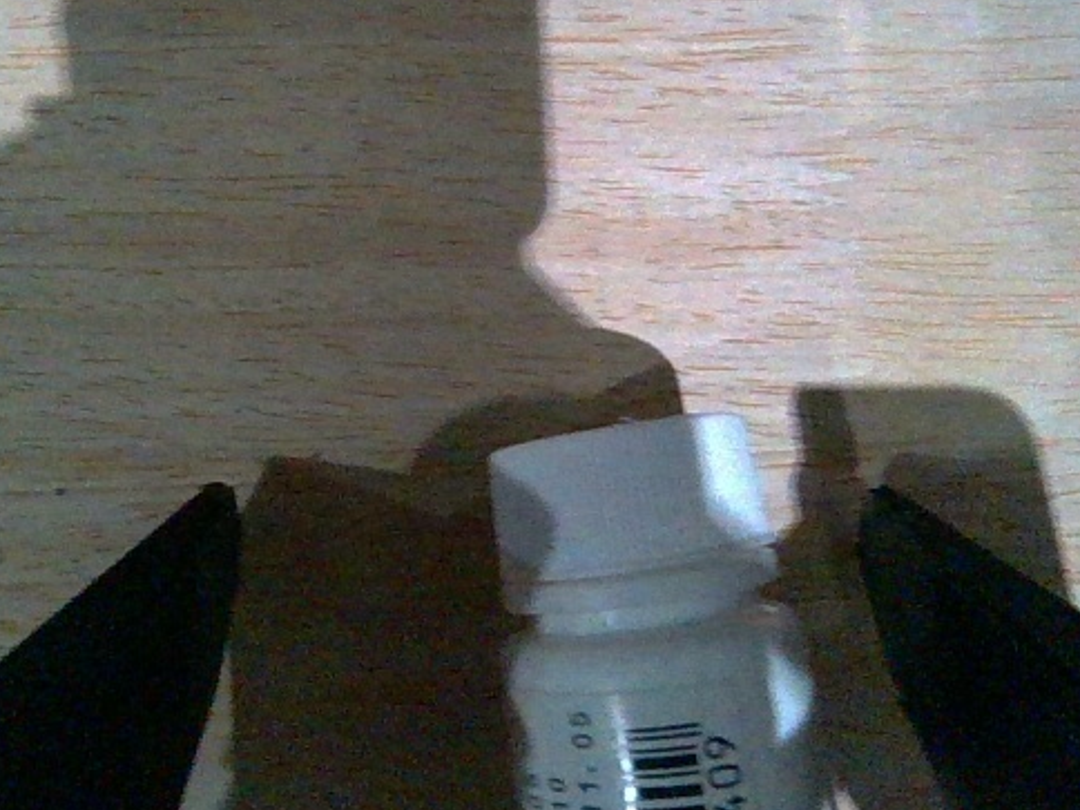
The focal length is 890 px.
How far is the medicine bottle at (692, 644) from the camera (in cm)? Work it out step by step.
Real size: about 2.9 cm
Edge pixels: (509, 669), (799, 631)
Size in the image = sqrt((799 - 509)^2 + (669 - 631)^2) = 292 px
Depth = focal length * real size / size in the image = 890 * 2.9 / 292 = 8.8 cm
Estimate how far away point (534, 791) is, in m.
0.084
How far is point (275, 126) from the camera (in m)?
0.115
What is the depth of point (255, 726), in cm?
10.2
